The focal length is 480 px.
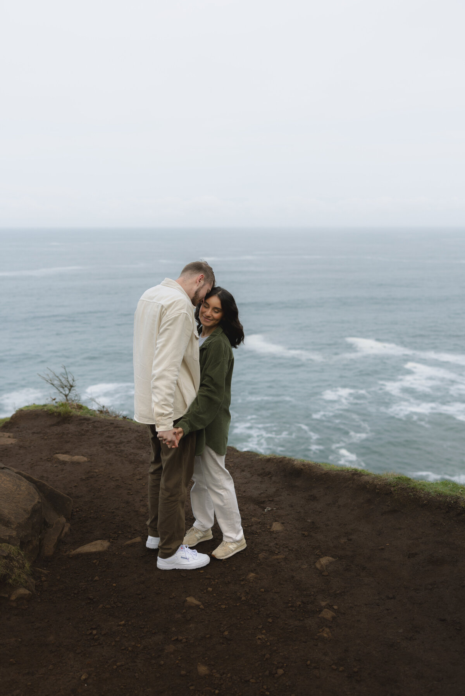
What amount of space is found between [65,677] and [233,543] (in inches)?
77.8

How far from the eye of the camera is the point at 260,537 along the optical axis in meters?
5.26

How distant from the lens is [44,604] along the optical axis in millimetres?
3963

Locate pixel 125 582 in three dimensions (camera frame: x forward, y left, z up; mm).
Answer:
(4332, 973, -2143)

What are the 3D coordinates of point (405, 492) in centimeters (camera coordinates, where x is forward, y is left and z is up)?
(585, -213, -178)

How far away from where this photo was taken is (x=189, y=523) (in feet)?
18.2

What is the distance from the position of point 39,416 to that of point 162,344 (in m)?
6.37

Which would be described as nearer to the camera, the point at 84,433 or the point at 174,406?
the point at 174,406

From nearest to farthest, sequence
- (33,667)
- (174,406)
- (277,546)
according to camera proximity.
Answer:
(33,667) < (174,406) < (277,546)

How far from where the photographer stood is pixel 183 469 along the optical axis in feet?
14.3

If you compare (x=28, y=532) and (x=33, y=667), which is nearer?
(x=33, y=667)

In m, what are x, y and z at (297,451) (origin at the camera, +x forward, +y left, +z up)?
(26.34, -3.62, -5.73)

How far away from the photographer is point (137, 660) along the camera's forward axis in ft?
11.2

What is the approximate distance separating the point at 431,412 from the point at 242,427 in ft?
40.6

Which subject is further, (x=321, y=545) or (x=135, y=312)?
(x=321, y=545)

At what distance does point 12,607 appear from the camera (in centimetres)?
387

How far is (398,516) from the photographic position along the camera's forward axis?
555 cm

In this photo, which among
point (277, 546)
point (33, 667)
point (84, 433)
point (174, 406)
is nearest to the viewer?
point (33, 667)

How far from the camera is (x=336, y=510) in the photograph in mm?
5887

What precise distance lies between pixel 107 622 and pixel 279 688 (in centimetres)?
146

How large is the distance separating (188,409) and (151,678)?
6.54ft

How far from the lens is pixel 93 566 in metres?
4.57

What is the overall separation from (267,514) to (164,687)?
111 inches
